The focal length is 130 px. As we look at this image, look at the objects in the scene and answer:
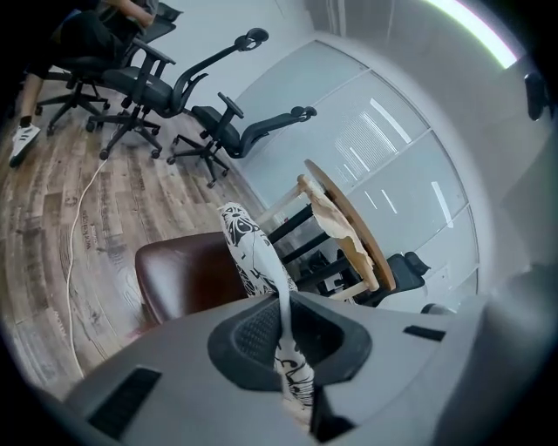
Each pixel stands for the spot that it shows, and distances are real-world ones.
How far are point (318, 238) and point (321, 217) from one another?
2.610 ft

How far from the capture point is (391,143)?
3.460 ft

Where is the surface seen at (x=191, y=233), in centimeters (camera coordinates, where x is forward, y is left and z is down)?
(68.9, 52.5, 5.3)

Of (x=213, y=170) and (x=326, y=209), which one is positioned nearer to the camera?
(x=326, y=209)

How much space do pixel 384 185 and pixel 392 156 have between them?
1.158 feet

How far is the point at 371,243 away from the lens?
38.5cm

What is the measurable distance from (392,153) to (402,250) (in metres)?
1.110

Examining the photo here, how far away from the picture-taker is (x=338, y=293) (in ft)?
1.197

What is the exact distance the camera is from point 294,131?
1.401m

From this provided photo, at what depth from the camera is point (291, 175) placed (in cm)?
152.7

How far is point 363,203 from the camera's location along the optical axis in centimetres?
129.1

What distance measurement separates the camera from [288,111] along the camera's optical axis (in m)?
1.363

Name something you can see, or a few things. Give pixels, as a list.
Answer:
- cushion (251, 253)
- seat (187, 278)

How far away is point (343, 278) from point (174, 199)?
1433 millimetres

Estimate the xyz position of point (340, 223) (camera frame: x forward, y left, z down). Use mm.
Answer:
(369, -177, -4)

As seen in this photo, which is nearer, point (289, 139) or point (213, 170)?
point (213, 170)

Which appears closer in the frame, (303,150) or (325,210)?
(325,210)

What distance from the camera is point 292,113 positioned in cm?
103.6
